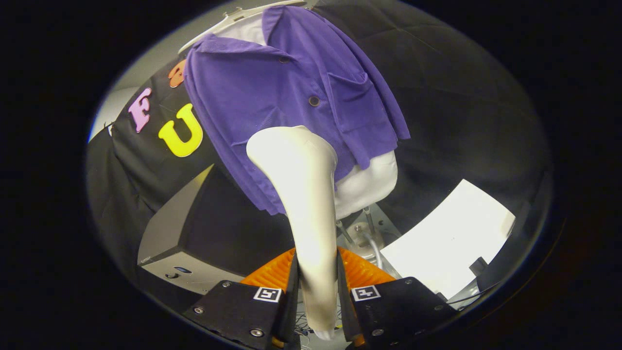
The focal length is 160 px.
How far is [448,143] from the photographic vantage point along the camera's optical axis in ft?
1.72

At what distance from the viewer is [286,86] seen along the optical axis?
0.22 metres

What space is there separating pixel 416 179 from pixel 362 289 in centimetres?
99.4

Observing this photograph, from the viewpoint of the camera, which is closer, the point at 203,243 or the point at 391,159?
the point at 203,243

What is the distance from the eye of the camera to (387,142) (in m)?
0.28

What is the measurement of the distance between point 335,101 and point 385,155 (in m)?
0.15

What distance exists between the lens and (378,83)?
22.2 cm

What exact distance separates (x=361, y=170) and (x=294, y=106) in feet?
0.59

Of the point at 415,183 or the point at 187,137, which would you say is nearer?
the point at 187,137

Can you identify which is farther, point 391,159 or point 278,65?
point 391,159

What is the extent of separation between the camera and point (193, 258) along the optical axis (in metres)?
0.14

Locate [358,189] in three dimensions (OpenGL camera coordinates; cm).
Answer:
(8.7, -1.8, -31.5)

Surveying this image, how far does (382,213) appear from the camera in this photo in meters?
1.20

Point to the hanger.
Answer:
(233, 16)

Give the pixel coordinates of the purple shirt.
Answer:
[291, 93]

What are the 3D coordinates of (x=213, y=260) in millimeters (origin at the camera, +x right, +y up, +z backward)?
(-153, -134, -171)

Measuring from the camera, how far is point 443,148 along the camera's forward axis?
1.844 ft

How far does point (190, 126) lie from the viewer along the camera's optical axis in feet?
2.09

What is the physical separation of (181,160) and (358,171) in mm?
981
